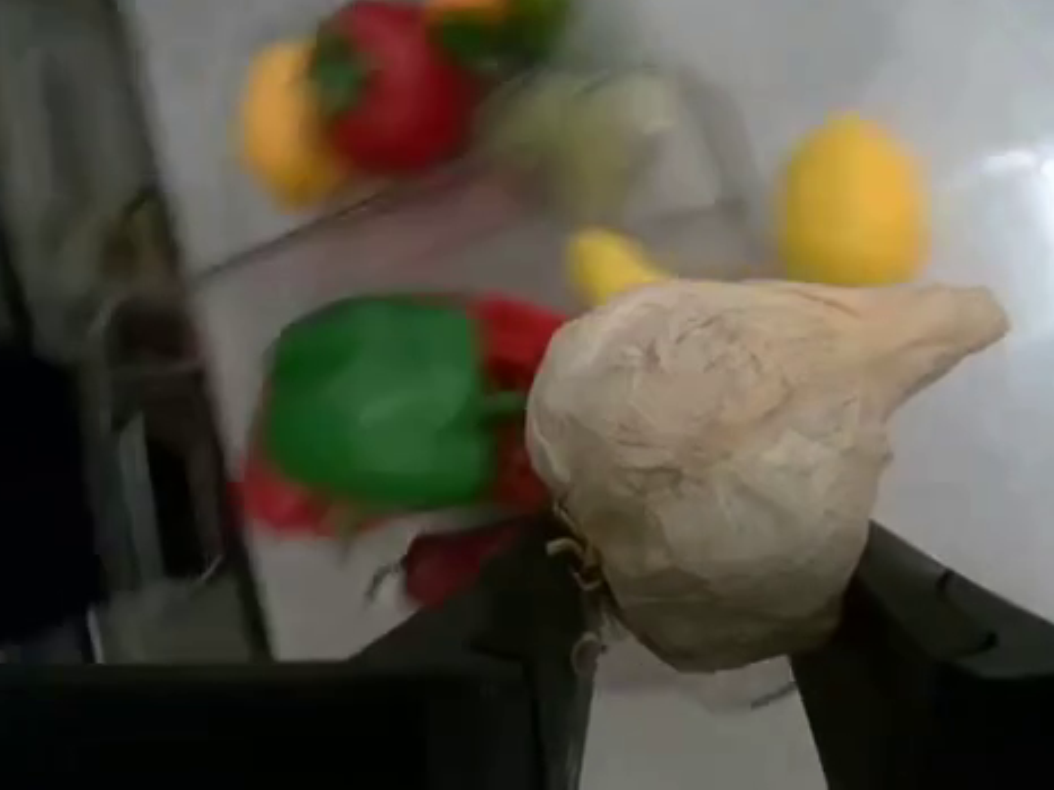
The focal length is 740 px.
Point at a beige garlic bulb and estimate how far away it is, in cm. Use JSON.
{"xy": [720, 465], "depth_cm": 7.5}
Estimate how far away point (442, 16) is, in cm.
27.9
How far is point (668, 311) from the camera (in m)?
0.08
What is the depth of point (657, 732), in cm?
30.9
